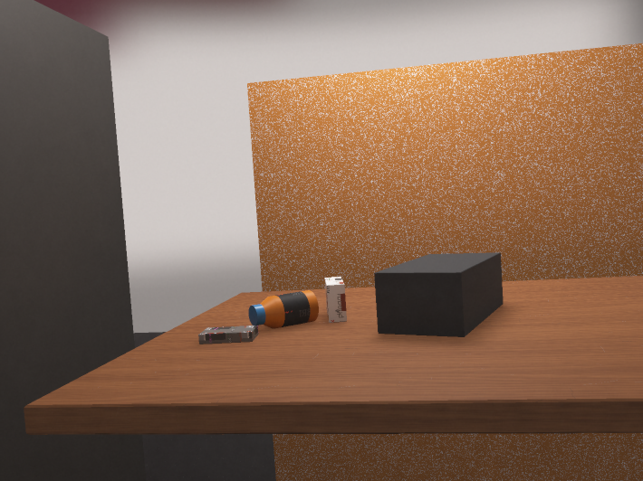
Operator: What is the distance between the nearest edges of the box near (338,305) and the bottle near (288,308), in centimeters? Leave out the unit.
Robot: 1.4
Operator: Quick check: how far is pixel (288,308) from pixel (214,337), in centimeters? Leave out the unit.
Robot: 12.0
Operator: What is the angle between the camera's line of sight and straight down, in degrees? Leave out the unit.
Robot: 86
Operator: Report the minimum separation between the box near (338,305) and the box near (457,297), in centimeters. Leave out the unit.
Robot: 7.8
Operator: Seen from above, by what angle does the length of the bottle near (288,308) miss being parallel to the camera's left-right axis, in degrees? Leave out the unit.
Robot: 32
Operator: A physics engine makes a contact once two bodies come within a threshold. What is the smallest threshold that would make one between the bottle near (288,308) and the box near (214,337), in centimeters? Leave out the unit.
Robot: 1.2
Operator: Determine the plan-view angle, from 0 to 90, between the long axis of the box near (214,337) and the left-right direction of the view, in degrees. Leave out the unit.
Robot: 5
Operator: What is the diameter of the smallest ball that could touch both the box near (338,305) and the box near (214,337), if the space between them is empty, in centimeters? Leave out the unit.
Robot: 11.3
